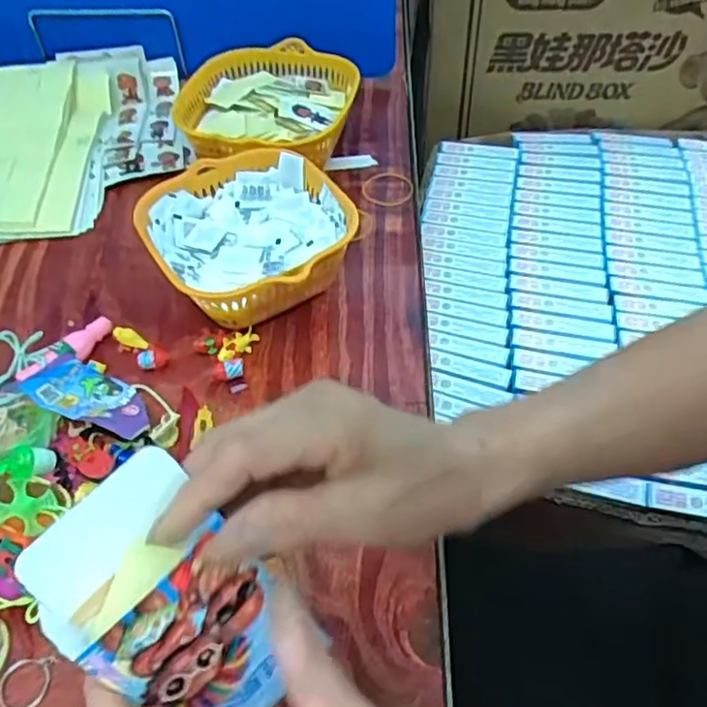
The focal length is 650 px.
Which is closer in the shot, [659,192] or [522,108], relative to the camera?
[659,192]

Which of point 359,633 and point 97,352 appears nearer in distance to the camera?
point 359,633

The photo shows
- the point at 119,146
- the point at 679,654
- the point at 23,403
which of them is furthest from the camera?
the point at 119,146

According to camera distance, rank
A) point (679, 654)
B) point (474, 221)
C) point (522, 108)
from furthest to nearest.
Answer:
point (522, 108)
point (474, 221)
point (679, 654)

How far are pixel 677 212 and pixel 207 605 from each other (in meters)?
0.65

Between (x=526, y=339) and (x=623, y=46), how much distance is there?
1.302ft

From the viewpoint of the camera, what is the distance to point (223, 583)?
9.58 inches

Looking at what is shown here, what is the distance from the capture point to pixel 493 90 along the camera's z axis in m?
0.78

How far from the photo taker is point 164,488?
24.7 centimetres

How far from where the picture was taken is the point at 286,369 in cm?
44.6

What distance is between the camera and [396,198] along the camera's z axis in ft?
1.81

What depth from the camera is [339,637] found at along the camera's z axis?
0.33 metres

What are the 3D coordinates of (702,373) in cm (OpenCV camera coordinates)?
(16.9, 1.0, 31.3)

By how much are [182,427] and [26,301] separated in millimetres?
187

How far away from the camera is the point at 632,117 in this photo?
2.581 feet

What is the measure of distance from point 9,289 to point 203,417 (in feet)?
0.69

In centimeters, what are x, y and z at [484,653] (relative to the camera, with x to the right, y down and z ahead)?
(9.6, 22.0, 47.6)

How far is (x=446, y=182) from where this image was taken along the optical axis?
0.73m

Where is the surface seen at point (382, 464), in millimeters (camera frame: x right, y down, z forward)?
(11, 42, 246)

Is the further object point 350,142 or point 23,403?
point 350,142

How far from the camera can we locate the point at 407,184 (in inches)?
22.27

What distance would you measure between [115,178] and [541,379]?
41.0 centimetres

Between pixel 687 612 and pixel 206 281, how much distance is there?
1.347 ft
